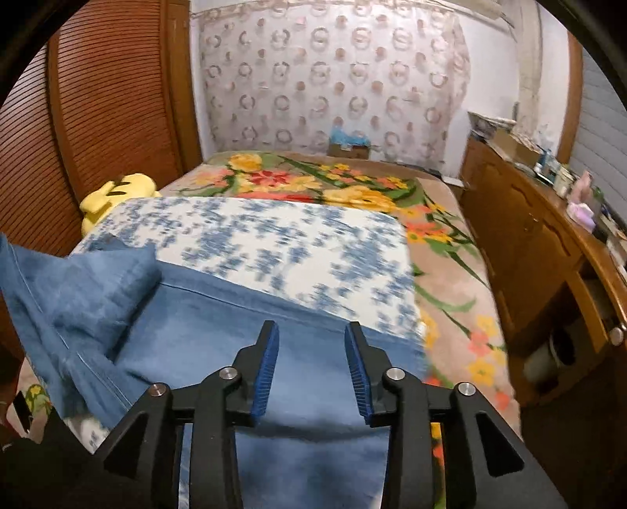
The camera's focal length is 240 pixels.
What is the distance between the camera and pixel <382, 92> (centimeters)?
The camera is 146.7 centimeters from pixel <382, 92>.
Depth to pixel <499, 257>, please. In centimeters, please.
I'd estimate 110.3 centimeters.
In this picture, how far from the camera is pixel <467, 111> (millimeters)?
1356 millimeters from the camera.
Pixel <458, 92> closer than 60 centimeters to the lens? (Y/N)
N
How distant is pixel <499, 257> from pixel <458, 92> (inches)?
About 53.1 inches, straight-line.
